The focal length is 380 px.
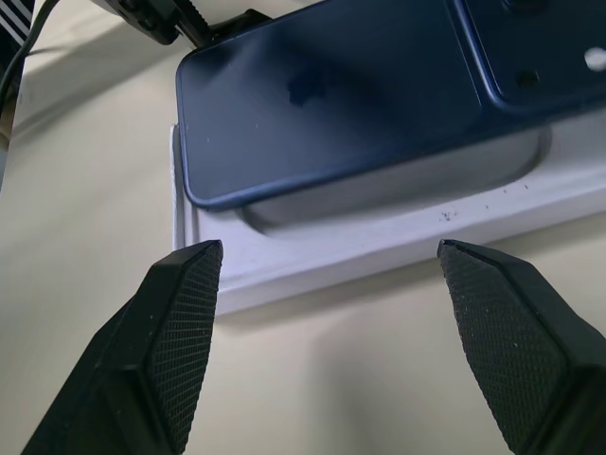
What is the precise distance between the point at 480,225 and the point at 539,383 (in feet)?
0.246

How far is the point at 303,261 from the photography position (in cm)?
13.7

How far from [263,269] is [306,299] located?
0.069ft

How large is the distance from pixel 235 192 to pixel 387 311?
0.070m

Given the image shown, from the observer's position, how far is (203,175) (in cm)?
14.2

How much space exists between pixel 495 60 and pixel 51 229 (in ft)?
0.725

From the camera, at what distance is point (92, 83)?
0.264 meters

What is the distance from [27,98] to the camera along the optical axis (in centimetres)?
27.2

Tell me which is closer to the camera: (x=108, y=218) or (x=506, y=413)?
(x=506, y=413)

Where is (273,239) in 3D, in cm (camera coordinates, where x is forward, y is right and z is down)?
(14.4, -1.0, 0.5)

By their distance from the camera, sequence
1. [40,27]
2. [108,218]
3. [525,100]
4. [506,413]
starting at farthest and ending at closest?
[40,27] → [108,218] → [525,100] → [506,413]

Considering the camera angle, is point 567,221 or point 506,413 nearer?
point 506,413

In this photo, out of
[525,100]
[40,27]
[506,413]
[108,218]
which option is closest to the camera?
[506,413]

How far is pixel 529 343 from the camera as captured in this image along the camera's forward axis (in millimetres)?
63

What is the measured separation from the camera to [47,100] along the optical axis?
0.267m

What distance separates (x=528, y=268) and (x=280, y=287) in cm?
8.6

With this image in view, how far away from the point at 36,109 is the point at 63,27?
98 millimetres

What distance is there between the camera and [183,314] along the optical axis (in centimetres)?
7.1

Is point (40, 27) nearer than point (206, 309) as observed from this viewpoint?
No

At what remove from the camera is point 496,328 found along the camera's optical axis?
2.89 inches

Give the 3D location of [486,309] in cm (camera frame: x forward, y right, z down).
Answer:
(7.8, 3.9, 1.7)

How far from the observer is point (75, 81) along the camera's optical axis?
0.271 meters

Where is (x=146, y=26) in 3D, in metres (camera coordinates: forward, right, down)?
(0.162, -0.067, -0.088)
